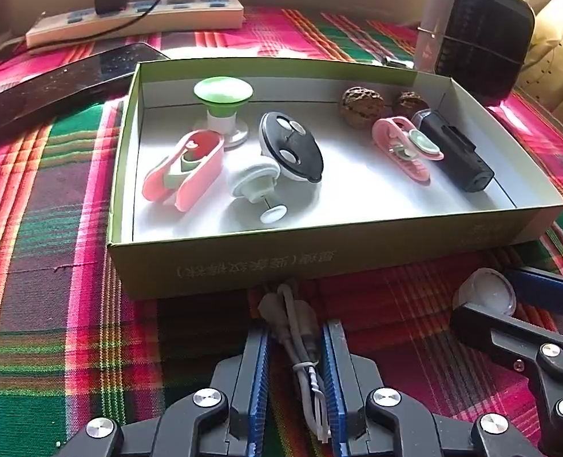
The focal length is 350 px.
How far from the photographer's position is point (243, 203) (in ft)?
0.56

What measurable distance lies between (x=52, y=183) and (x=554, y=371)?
9.53 inches

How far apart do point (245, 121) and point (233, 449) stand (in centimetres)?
19.1

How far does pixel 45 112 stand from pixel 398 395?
26.1 centimetres

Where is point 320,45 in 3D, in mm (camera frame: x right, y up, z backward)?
(41, 203, -352)

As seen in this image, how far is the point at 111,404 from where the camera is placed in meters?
0.10

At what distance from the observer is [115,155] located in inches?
7.31

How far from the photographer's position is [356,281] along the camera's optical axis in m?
0.15

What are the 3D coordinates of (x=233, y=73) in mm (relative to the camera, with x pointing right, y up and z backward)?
(-32, 101, -213)

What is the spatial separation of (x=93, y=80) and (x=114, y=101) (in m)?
0.03

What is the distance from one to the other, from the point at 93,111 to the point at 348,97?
0.573 feet

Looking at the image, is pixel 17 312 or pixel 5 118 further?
pixel 5 118

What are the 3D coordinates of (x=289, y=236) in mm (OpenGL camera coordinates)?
(3, -3, -119)

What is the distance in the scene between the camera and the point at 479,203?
201 millimetres

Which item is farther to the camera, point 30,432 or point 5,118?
point 5,118

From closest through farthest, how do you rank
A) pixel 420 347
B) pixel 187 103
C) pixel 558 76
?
pixel 420 347 → pixel 187 103 → pixel 558 76

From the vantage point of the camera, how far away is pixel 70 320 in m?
0.12

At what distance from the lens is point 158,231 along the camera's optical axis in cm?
15.1

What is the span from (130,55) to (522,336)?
1.073ft

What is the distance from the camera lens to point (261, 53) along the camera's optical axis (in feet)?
1.01

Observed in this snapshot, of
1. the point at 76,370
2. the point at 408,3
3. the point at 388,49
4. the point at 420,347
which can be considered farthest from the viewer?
the point at 408,3

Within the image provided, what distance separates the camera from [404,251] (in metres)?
0.15

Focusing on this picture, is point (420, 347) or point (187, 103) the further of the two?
point (187, 103)
